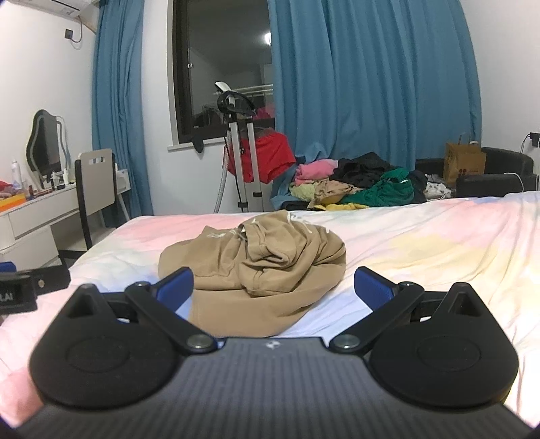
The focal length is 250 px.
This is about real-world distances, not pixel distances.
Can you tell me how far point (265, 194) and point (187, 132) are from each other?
84.3 centimetres

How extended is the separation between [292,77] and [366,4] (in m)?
0.805

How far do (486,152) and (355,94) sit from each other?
3.132ft

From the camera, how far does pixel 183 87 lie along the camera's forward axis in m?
1.706

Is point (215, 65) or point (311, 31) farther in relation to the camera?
point (215, 65)

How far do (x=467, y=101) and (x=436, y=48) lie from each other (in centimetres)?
43.6

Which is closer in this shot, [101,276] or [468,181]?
[101,276]

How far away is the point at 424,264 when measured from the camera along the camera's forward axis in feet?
1.255

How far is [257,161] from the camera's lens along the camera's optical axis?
134.3 cm

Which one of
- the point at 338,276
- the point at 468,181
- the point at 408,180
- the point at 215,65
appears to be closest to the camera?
the point at 338,276

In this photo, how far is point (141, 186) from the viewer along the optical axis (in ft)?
5.810

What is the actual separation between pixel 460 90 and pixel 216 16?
6.284ft

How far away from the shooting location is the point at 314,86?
1.438m

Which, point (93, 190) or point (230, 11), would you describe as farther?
point (230, 11)

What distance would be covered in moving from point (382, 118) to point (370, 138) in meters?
0.161

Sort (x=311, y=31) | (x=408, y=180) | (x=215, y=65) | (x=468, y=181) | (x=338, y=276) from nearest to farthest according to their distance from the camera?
1. (x=338, y=276)
2. (x=468, y=181)
3. (x=408, y=180)
4. (x=311, y=31)
5. (x=215, y=65)

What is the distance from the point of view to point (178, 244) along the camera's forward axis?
48.4cm

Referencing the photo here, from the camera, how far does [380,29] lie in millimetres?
1233

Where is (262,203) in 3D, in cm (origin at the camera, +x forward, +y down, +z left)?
(140.6, -3.9, 6.7)

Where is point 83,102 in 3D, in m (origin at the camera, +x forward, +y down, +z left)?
(1.452, -0.875, 1.556)

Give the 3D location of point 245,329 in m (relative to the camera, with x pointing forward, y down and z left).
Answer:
(0.285, 0.147, 0.036)

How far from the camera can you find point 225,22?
4.980 feet

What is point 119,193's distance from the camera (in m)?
1.548
